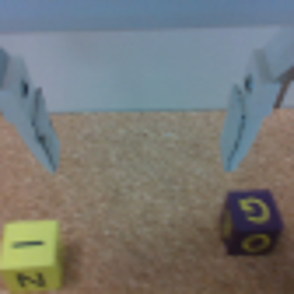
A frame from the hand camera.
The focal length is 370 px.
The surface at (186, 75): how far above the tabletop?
approximately 3.2 cm
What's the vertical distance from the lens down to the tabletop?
approximately 25.4 cm
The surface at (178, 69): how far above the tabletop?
approximately 3.8 cm
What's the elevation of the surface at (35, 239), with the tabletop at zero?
approximately 3.5 cm
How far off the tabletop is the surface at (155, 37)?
approximately 6.9 cm
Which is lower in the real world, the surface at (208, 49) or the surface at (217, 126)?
the surface at (217, 126)
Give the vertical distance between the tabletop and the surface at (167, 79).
approximately 2.8 cm
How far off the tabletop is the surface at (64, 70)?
approximately 3.7 cm
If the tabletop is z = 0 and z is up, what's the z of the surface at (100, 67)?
approximately 4.1 cm
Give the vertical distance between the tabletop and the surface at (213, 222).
approximately 0.0 cm
